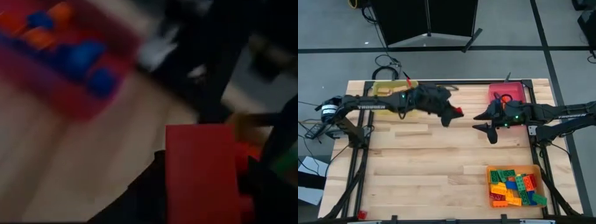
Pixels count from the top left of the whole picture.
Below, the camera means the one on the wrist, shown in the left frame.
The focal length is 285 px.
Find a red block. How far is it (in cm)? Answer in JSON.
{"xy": [200, 181], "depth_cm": 7.6}
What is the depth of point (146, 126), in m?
0.471
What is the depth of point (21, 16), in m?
0.438
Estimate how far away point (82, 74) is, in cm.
38.8
